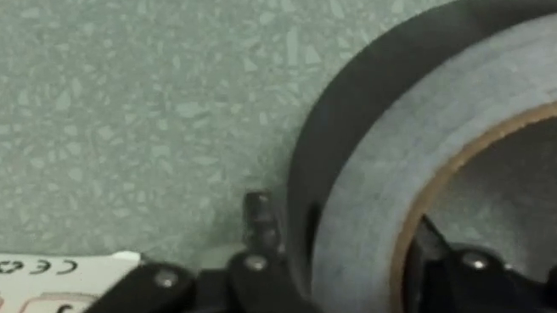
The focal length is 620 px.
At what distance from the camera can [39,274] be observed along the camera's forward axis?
17.4cm

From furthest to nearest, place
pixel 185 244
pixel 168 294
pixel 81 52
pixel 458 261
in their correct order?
1. pixel 185 244
2. pixel 81 52
3. pixel 458 261
4. pixel 168 294

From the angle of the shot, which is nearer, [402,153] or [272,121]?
[402,153]

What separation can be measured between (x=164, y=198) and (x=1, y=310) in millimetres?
56

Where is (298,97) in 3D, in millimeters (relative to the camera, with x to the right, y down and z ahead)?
(5, -17, 182)

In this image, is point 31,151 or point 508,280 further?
point 31,151

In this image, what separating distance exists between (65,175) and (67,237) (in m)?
0.02

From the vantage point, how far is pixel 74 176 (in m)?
0.18

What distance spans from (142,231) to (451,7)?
10.9cm

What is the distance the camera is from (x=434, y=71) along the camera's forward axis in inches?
5.11

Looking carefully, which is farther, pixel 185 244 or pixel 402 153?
pixel 185 244

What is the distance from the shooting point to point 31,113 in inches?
6.92

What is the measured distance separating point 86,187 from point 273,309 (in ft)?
0.33

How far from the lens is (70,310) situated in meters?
0.16

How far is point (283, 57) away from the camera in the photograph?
178 mm

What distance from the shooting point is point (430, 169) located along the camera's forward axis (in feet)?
0.44

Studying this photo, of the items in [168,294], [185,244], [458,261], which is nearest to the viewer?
[168,294]

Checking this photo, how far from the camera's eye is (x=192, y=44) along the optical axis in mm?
174

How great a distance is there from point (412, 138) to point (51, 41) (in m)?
0.10

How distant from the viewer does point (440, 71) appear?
130 millimetres

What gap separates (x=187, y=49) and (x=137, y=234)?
59mm

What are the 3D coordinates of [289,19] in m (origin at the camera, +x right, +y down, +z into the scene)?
(0.003, -0.038, 0.175)

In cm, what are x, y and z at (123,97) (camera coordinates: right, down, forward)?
(-4.5, -1.7, 17.7)
